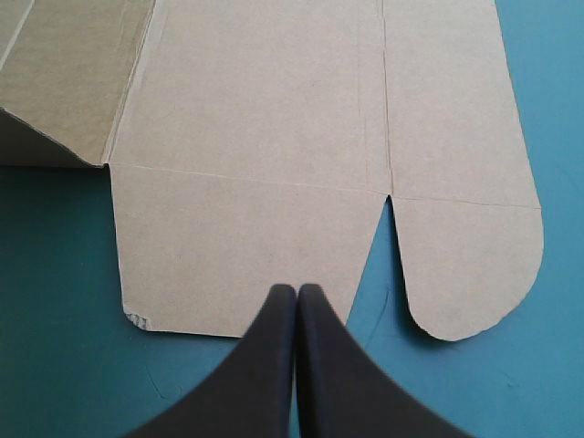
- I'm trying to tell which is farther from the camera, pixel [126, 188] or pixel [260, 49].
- pixel [260, 49]
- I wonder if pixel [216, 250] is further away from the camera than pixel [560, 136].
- no
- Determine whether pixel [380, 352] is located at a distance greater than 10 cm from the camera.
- yes
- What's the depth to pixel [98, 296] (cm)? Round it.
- 26 cm
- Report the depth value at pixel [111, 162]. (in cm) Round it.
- 29 cm
